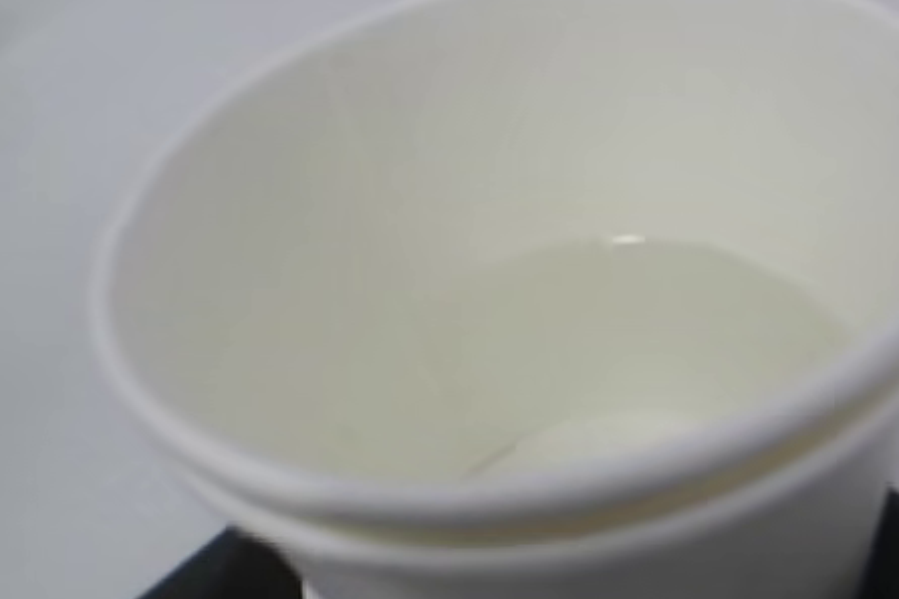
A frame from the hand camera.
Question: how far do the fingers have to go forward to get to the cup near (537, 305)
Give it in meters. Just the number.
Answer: 0.029

